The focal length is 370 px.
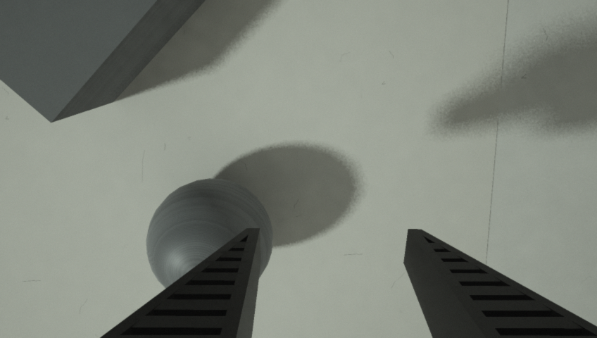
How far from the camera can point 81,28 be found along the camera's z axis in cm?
12.2

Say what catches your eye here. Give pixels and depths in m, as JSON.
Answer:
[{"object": "ball", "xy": [203, 226], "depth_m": 0.144}]

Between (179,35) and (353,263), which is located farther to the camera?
(353,263)

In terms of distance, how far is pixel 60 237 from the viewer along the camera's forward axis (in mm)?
201

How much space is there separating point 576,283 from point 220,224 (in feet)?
0.676

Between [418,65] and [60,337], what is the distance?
25.3cm

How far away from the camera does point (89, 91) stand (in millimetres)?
138

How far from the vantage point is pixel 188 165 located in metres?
0.188

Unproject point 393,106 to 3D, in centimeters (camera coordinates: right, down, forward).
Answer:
(4.6, -3.0, 17.9)

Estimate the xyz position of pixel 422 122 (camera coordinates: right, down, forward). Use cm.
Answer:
(6.0, -2.3, 18.1)

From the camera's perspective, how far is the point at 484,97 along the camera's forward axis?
17.8 cm

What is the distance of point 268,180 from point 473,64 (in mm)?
113

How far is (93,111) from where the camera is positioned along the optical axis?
0.179 m

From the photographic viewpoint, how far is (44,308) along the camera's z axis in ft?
0.707

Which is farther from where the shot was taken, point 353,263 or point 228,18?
point 353,263

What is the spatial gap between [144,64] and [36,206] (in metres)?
0.099

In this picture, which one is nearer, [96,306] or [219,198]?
[219,198]

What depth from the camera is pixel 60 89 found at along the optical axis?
0.128 meters
